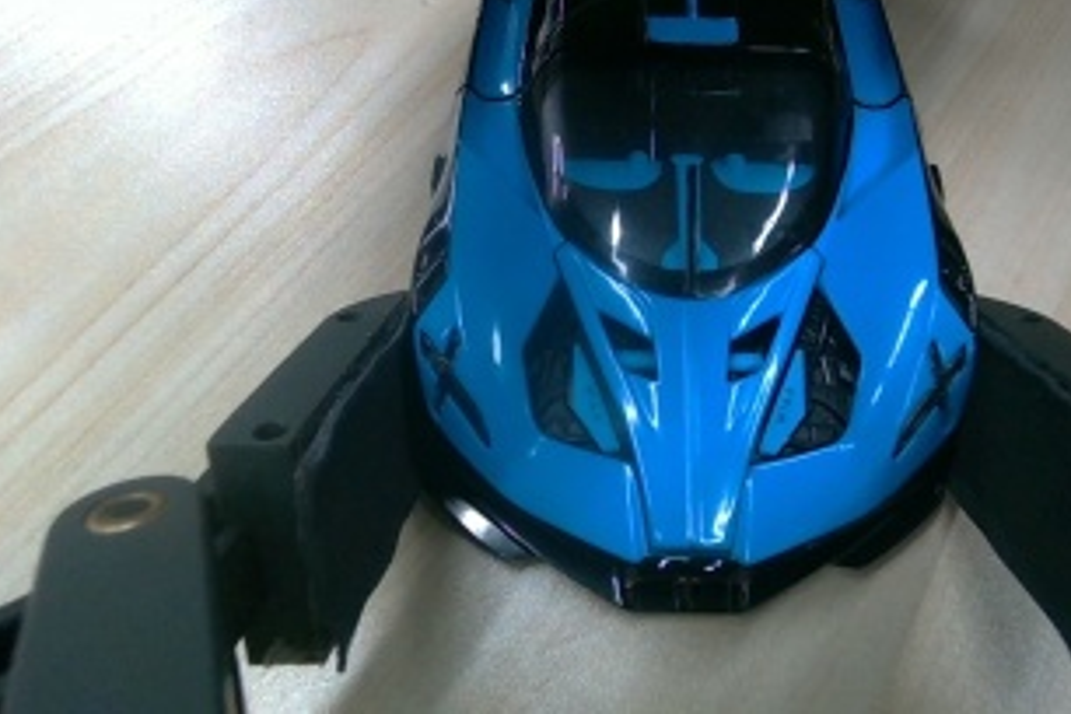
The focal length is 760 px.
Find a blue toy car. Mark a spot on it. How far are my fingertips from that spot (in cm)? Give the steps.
Where the fingertips would meet: at (667, 344), depth ≈ 11.4 cm
Blue toy car: at (691, 285), depth ≈ 8.1 cm
Ahead = object depth − fingertip depth = 8.1 − 11.4 = -3.3 cm
Right of the fingertips ≈ 0.0 cm
Down from the fingertips ≈ -0.8 cm
Straight-line distance = √(ahead² + right² + down²) = √((-3.3)² + 0.0² + (-0.8)²) = 3.4 cm
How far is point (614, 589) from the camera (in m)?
0.079
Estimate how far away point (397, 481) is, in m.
0.082
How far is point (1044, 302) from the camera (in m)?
0.117
